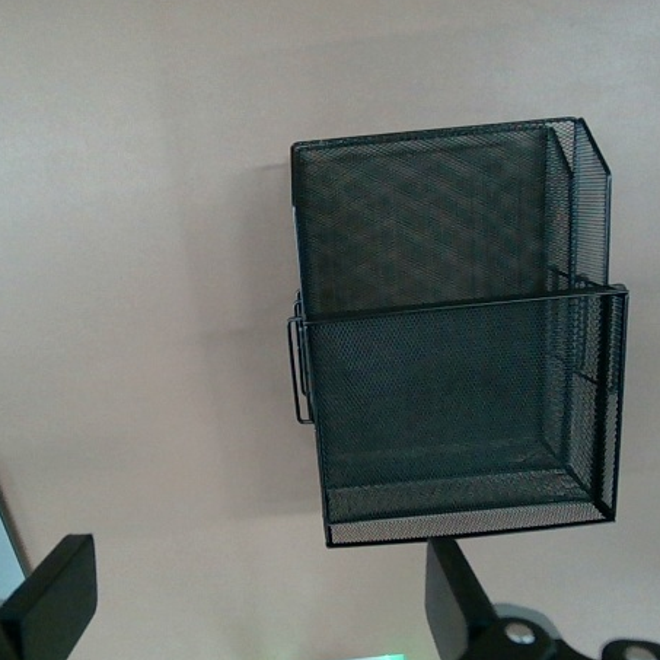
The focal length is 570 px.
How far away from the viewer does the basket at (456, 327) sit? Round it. Approximately 58 centimetres.
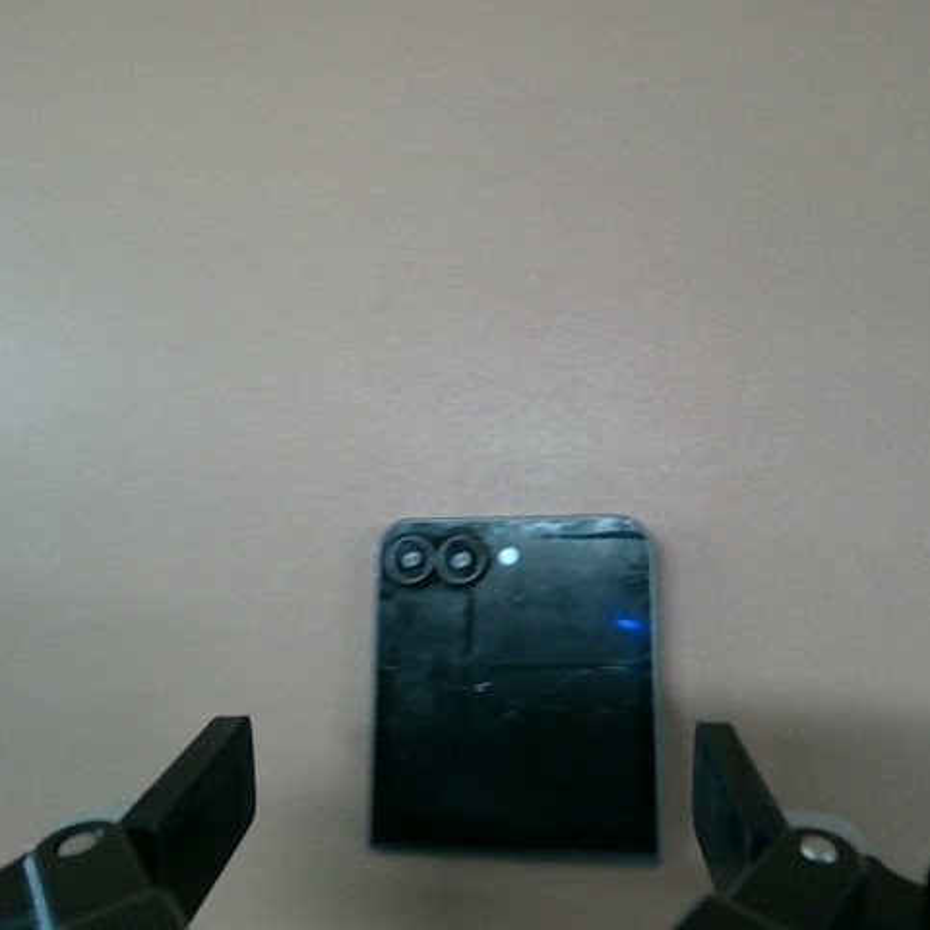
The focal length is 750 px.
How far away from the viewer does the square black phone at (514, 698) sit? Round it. Approximately 19 centimetres.
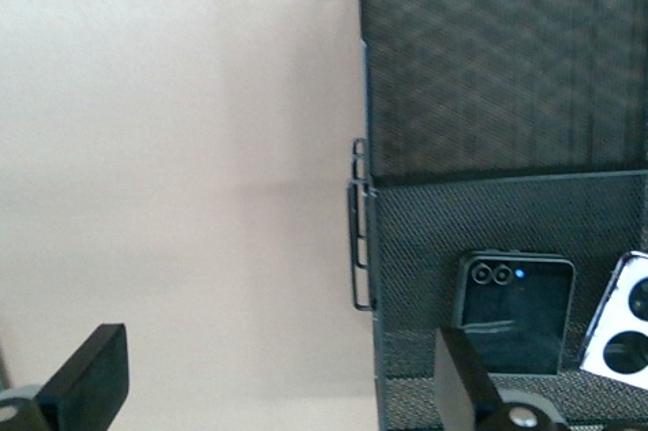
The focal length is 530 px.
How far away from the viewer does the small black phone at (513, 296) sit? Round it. Approximately 37 centimetres.
